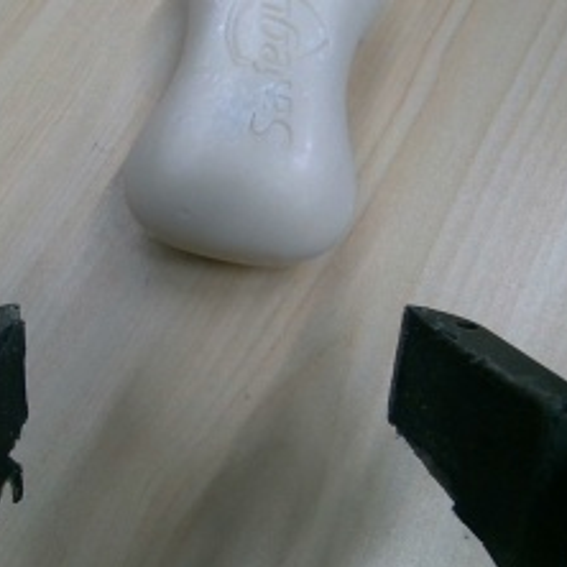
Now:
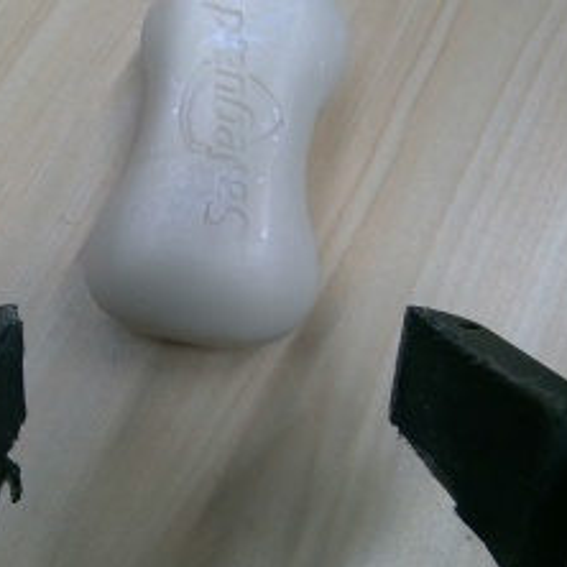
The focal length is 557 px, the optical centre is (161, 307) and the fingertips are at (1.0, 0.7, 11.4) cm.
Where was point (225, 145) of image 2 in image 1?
[270, 61]
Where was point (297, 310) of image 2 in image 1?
[337, 226]
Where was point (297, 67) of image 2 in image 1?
out of view
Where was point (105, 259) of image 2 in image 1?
[148, 167]
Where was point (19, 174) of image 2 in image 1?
[54, 102]
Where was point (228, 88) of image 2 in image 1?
[274, 7]
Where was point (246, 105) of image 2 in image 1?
[291, 24]
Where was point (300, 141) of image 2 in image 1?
[342, 62]
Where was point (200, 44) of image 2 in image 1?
out of view
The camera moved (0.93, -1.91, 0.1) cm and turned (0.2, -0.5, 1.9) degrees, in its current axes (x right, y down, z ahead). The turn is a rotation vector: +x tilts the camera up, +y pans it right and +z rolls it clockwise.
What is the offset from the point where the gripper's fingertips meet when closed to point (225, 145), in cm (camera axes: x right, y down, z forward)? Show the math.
In image 1: (270, 61)
Lens distortion: small
With the camera's turn undone = (270, 61) rotated by (-0.2, 0.5, -1.9) degrees = (267, 59)
Disparity in y = 59 - 145 = -86 px
Pixels from centre = 59 - 307 = -248 px
Depth = (focal length * move down - pixels from centre * move ahead) / disparity = (557 * (-1.91) - (-248) * 0.1) / (-86) = (-1063.87 - (-24.8)) / (-86) = -1039.07 / (-86) = 12.1 cm
Right of the camera = (x - centre x) * depth / focal length = (225 - 161) * 12.1 / 557 = 1.4 cm
Down from the camera = (y - centre y) * depth / focal length = (145 - 307) * 12.1 / 557 = -3.5 cm
Offset = (right, down, depth) - fingertips = (1.4, -3.5, 12.1) - (1.0, 0.7, 11.4) = (0.4, -4.2, 0.7) cm
Between the fingers? no
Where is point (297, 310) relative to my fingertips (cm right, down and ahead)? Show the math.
In image 1: (337, 226)
Lens distortion: small
With the camera's turn undone = (337, 226) rotated by (-0.2, 0.5, -1.9) degrees = (340, 222)
Disparity in y = 222 - 310 = -88 px
Pixels from centre = 222 - 307 = -85 px
Depth = (focal length * move down - pixels from centre * move ahead) / disparity = (557 * (-1.91) - (-85) * 0.1) / (-88) = (-1063.87 - (-8.5)) / (-88) = -1055.37 / (-88) = 12.0 cm
Right of the camera = (x - centre x) * depth / focal length = (297 - 161) * 12.0 / 557 = 2.9 cm
Down from the camera = (y - centre y) * depth / focal length = (310 - 307) * 12.0 / 557 = 0.1 cm
Offset = (right, down, depth) - fingertips = (2.9, 0.1, 12.0) - (1.0, 0.7, 11.4) = (1.9, -0.6, 0.6) cm
Between the fingers? maybe
